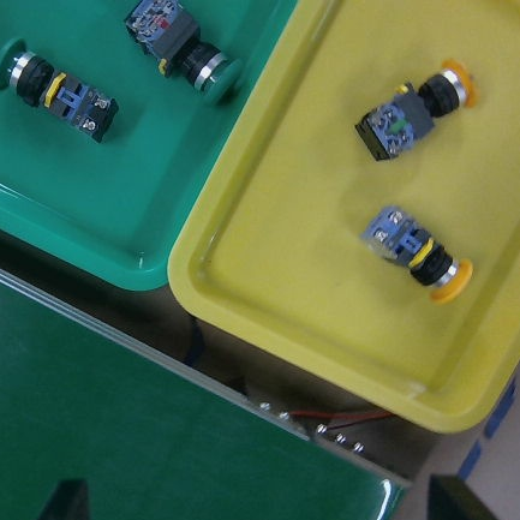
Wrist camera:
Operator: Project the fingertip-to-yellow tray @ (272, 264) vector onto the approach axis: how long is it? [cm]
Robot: About 25.8 cm, forward only.
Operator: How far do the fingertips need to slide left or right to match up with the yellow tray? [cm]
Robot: My estimate is 3.0 cm right.
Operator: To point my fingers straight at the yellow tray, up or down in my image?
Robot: It has to go up to point at the yellow tray.
